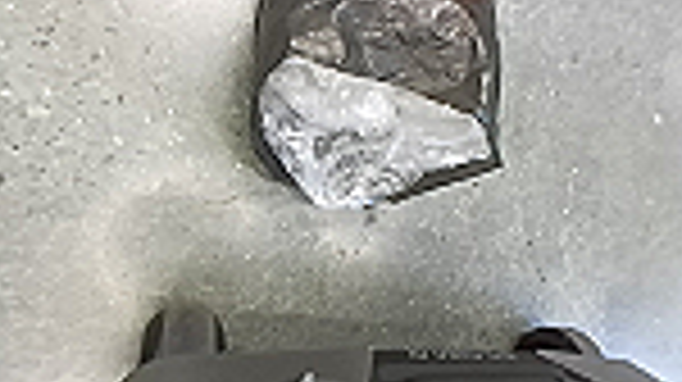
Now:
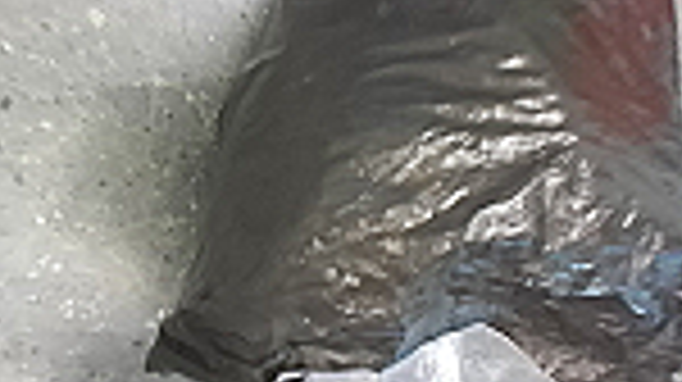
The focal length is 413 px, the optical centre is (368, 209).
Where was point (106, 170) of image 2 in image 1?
[198, 85]
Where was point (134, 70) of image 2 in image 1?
[204, 31]
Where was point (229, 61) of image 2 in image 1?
[250, 20]
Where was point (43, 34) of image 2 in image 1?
[160, 18]
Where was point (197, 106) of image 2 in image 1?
[238, 46]
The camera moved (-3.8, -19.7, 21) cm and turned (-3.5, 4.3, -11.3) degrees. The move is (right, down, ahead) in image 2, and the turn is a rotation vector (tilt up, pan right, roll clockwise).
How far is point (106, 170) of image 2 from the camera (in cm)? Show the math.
Match in image 1: (198, 85)
Lens distortion: small
With the camera's turn undone = (198, 85) rotated by (3.5, -4.3, 11.3) degrees = (188, 16)
Disparity in y = 16 - 170 = -154 px
Pixels from centre = 16 - 209 = -193 px
Depth = (focal length × move down - pixels from centre × move ahead) / disparity = (413 × (-19.7) - (-193) × 21) / (-154) = (-8136.1 - (-4053)) / (-154) = -4083.1 / (-154) = 26.5 cm
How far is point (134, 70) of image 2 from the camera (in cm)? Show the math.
Match in image 1: (204, 31)
Lens distortion: small
With the camera's turn undone = (204, 31) rotated by (3.5, -4.3, 11.3) degrees = (205, -40)
Disparity in y = -40 - 70 = -110 px
Pixels from centre = -40 - 209 = -249 px
Depth = (focal length × move down - pixels from centre × move ahead) / disparity = (413 × (-19.7) - (-249) × 21) / (-110) = (-8136.1 - (-5229)) / (-110) = -2907.1 / (-110) = 26.4 cm
